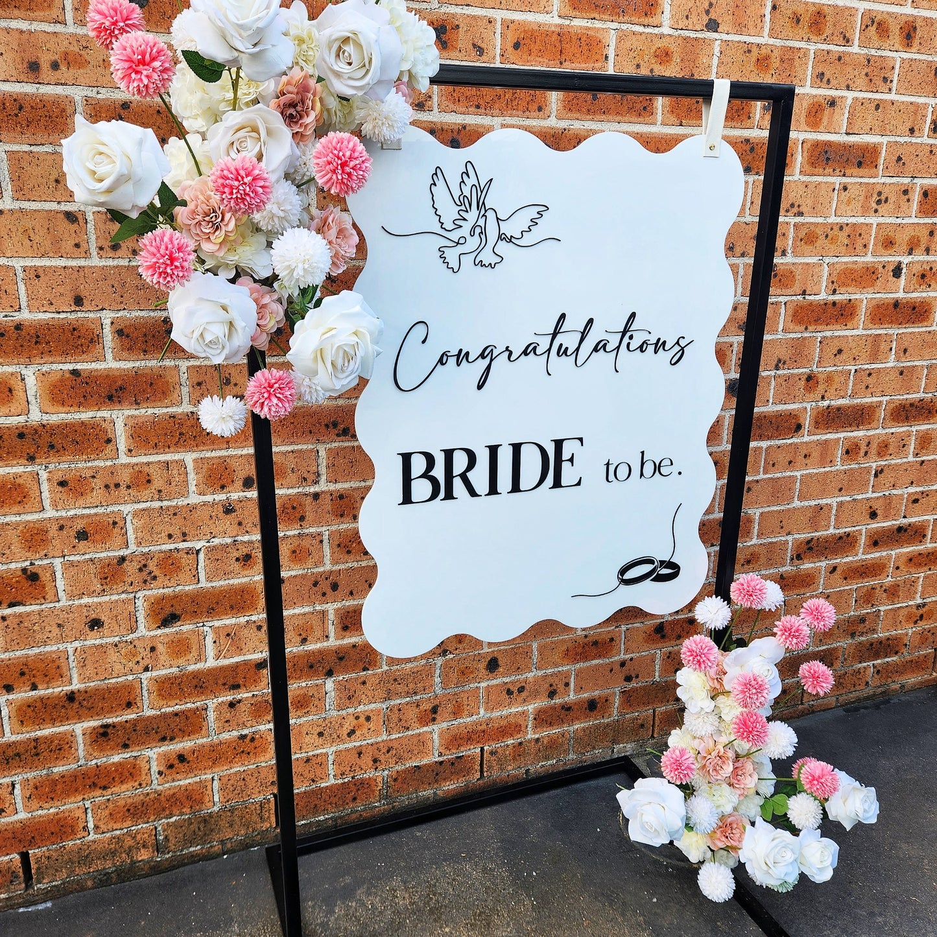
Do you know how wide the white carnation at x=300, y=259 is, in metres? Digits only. 0.08
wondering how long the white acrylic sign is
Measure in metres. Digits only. 0.82
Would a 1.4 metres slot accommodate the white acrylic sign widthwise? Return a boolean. True
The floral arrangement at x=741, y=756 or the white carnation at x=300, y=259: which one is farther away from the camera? floral arrangement
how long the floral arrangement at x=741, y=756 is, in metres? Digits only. 0.55
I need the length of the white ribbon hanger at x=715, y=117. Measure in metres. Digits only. 0.13
